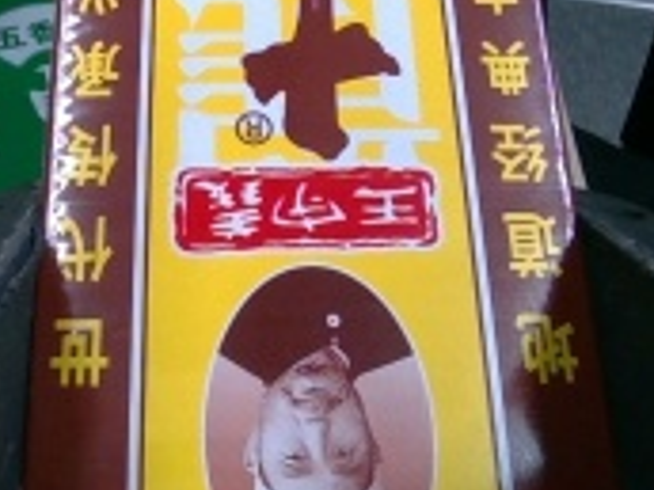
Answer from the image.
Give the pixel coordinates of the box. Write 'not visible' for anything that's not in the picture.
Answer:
<298, 207>
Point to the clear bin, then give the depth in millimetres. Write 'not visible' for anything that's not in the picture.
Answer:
not visible
